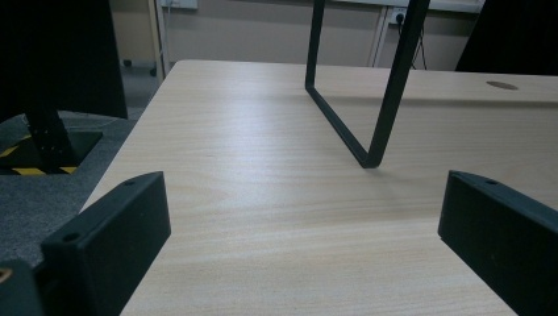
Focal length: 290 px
> how far past the spot at pixel <227, 279> is the spot at pixel <167, 59>, depth-wise
Use cm. Round it. Answer in JSON.
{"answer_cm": 139}
> please estimate depth for the spot at pixel <48, 87>
Use cm. Round it. Answer in JSON.
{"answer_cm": 111}
> In terms of depth, which comes first from the camera: the spot at pixel <338, 278> or the spot at pixel <141, 119>? Answer in JSON.
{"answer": "spot at pixel <338, 278>"}
> Depth to the spot at pixel <170, 262>, please. Use cm. Round it. Answer in JSON.
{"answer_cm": 13}
